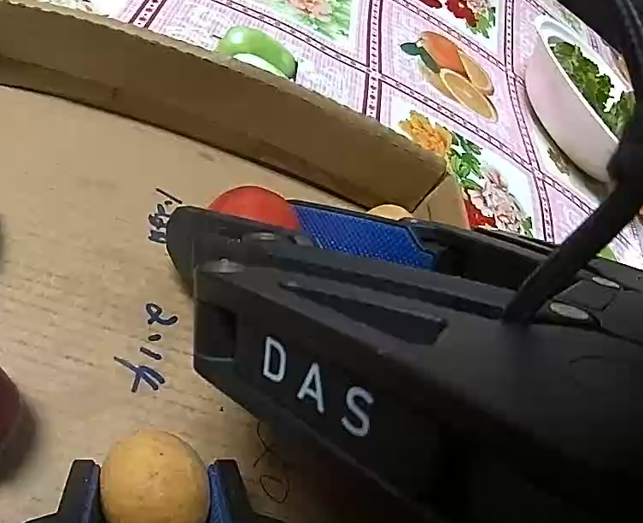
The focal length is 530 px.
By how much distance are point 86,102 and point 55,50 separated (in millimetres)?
25

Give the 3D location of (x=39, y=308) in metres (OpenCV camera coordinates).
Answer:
(-0.077, 0.012, 0.129)

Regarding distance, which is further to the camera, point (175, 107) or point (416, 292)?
point (175, 107)

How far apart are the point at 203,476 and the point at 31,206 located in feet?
0.33

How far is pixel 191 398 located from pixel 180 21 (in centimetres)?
19.4

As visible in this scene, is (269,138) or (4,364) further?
(269,138)

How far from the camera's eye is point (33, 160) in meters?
0.16

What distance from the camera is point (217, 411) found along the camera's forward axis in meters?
0.14

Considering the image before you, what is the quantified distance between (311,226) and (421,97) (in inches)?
7.01

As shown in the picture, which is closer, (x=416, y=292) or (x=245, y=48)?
(x=416, y=292)

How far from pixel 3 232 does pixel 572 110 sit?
1.146 feet

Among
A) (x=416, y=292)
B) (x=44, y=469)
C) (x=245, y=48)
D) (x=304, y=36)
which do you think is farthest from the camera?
(x=304, y=36)

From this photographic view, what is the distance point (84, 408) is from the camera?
0.12m

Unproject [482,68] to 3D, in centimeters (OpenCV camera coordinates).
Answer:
(13.3, -14.8, 37.9)

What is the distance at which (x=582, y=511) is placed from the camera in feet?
0.13

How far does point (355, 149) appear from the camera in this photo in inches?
7.86

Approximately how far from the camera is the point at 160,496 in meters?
0.10

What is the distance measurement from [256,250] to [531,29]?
1.502 ft

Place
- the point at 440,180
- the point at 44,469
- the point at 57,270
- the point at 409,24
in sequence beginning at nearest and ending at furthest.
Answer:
1. the point at 44,469
2. the point at 57,270
3. the point at 440,180
4. the point at 409,24

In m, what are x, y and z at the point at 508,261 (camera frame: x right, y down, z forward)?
(0.050, -0.002, 0.133)

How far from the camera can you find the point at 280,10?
11.36 inches

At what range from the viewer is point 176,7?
0.814 ft

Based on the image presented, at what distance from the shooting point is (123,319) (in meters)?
0.14
